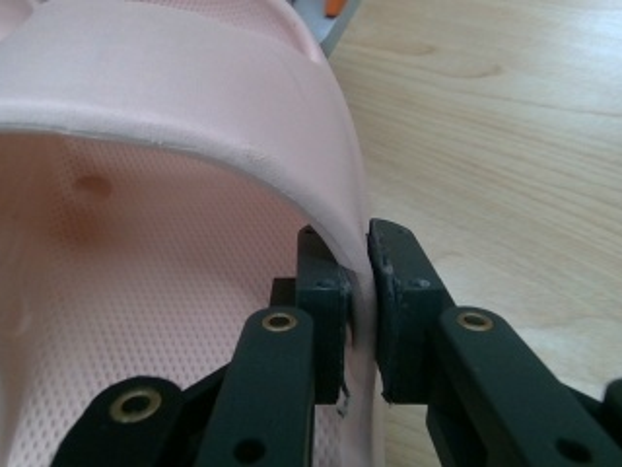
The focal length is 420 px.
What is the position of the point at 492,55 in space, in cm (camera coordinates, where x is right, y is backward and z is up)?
(8.8, -20.3, 8.6)

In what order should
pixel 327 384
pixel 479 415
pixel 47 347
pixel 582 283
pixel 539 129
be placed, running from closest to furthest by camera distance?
pixel 479 415 < pixel 327 384 < pixel 47 347 < pixel 582 283 < pixel 539 129

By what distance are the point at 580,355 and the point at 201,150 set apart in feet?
0.483

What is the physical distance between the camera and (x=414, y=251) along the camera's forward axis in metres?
0.087

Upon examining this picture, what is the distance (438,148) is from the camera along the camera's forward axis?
187 millimetres

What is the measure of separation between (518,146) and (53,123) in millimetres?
175

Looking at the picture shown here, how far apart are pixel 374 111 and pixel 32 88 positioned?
15.4 cm

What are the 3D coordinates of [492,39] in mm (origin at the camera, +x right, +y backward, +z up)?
(90, -207, 96)

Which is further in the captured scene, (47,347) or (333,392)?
(47,347)

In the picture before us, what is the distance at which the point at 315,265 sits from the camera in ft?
0.275

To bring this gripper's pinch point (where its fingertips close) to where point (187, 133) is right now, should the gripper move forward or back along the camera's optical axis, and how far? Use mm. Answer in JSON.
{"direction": "back", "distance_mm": 43}

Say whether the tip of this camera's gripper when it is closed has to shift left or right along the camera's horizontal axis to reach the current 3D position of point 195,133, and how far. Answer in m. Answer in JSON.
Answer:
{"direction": "left", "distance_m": 0.030}

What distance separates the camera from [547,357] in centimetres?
14.7

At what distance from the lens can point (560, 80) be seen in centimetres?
19.1

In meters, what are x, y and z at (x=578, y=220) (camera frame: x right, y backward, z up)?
(0.106, -0.164, 0.005)

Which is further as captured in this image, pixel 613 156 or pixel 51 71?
pixel 613 156

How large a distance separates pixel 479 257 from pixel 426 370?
0.100 meters

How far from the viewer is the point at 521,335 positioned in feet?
0.497

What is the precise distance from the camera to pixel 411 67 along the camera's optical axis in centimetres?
20.7

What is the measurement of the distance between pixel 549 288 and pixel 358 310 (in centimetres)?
10.5

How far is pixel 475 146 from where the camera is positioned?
185mm

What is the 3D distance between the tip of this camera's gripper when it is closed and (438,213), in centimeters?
7.7

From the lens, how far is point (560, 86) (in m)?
0.190

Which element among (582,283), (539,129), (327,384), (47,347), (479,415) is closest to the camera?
(479,415)

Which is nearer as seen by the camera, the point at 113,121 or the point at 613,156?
the point at 113,121

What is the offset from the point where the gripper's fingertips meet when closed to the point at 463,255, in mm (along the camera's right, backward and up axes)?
(50, -54, -2)
